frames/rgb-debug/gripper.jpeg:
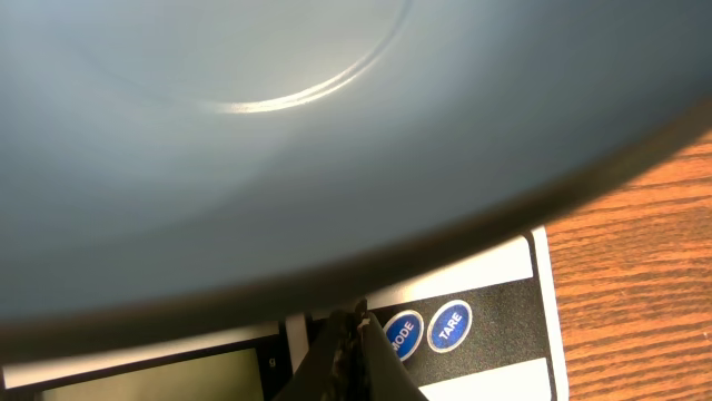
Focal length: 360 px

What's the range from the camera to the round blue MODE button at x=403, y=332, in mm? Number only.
99
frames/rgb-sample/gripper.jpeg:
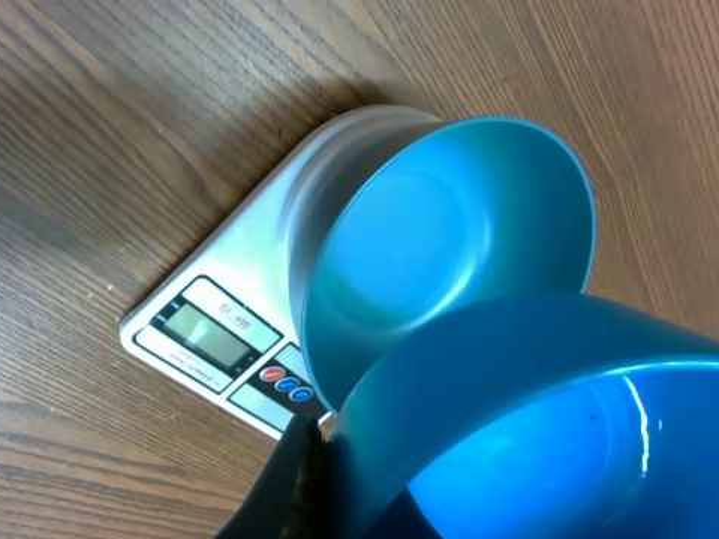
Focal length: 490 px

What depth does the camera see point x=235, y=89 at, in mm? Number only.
248
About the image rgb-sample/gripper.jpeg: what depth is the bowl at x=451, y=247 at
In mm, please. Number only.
303
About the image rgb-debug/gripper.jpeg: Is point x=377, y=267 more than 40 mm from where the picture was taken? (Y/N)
Y
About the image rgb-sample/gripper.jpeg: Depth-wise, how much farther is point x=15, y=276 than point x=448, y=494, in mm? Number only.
130
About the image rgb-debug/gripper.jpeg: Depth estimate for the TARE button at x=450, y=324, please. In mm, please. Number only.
101
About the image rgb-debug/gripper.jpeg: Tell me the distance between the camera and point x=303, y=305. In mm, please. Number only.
96
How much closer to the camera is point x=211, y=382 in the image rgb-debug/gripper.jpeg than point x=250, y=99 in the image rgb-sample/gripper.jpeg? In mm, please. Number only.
161
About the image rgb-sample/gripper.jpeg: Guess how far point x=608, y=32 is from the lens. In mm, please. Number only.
349
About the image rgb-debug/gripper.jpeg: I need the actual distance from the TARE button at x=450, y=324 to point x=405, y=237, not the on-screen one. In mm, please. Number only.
27
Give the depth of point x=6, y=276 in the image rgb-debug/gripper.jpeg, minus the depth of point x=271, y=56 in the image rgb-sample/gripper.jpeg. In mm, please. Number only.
-164
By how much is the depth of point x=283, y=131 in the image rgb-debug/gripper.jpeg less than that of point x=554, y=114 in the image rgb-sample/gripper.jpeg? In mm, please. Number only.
252
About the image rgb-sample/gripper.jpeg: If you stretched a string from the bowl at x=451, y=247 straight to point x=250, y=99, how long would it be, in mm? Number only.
146
